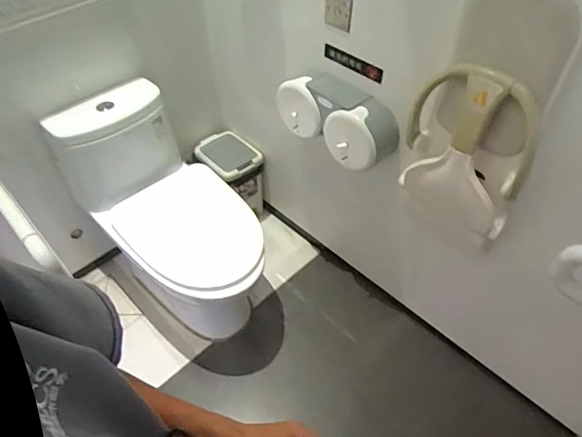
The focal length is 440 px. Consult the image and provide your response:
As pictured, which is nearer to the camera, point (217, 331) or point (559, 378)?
point (559, 378)

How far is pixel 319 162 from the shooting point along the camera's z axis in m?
1.873

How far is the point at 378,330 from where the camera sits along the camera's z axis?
1651 mm

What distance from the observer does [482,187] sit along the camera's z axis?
1.034 metres

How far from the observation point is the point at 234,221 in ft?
5.115

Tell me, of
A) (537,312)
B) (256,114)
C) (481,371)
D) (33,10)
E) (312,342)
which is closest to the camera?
(33,10)

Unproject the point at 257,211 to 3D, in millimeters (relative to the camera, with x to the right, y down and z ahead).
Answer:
(-158, -33, 2087)

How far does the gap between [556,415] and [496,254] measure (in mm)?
526

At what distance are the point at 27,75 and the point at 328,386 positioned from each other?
4.483 feet

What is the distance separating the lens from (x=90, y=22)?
1.261 meters

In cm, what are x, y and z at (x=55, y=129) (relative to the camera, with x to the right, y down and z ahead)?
(-76.3, -28.7, 143.4)

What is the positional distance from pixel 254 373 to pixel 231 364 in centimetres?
9.3

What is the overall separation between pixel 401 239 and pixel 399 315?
0.311 m

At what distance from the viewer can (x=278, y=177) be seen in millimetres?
2020

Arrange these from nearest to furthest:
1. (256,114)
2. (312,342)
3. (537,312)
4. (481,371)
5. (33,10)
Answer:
(33,10)
(537,312)
(481,371)
(312,342)
(256,114)

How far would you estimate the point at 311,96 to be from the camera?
128.0 centimetres

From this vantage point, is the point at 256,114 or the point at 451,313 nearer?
the point at 451,313

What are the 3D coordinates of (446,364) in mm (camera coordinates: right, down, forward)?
(528, 496, 1504)

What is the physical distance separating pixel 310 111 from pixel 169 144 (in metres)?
0.595

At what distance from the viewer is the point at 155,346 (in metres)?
1.610

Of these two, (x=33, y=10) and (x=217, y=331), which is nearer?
(x=33, y=10)

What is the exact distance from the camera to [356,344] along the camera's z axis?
5.345 feet

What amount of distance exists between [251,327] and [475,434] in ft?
2.644
